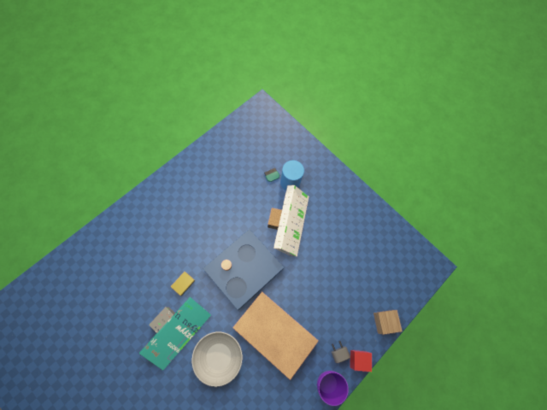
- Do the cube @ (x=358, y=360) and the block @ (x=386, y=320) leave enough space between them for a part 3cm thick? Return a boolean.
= True
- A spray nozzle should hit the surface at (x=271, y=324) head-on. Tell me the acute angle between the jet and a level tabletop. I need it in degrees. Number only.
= 90
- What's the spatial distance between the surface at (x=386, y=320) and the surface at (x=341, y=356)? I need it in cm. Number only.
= 14
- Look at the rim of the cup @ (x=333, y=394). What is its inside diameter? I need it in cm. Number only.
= 6
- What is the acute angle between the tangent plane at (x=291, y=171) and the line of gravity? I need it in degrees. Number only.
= 90
